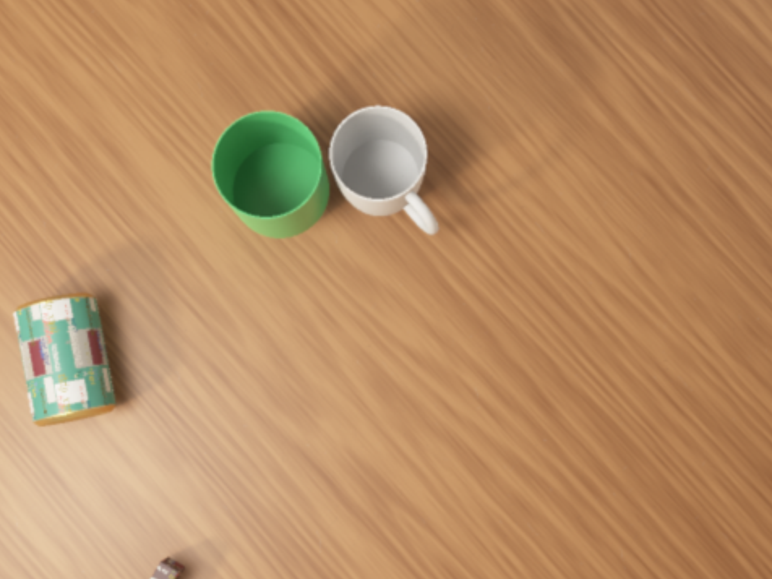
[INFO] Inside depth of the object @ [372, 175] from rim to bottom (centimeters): 10.9
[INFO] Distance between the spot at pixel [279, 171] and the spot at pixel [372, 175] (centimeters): 9.0
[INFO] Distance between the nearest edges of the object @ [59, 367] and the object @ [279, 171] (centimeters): 15.1
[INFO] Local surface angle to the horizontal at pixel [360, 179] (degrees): 0
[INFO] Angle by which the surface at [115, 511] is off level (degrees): 0
